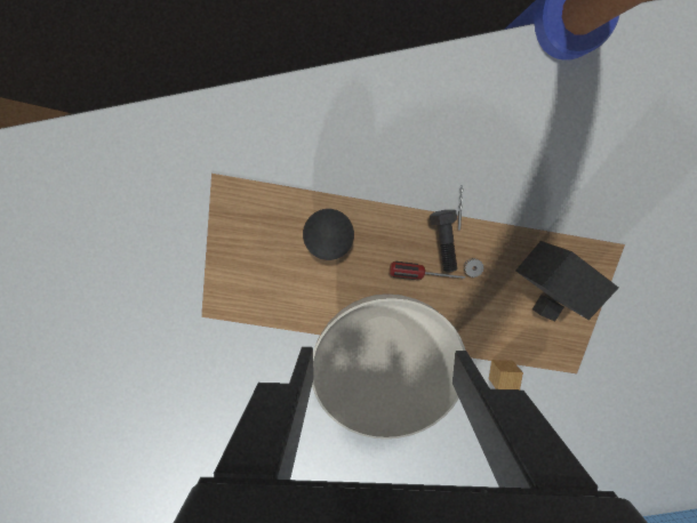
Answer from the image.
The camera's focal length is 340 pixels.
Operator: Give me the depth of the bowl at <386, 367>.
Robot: approximately 52 cm
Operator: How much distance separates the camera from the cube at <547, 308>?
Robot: approximately 47 cm
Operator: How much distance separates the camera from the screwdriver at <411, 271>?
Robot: approximately 46 cm
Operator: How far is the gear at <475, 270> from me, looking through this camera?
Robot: approximately 48 cm
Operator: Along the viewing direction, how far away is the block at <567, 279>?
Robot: approximately 42 cm
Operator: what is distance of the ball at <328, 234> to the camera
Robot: approximately 41 cm
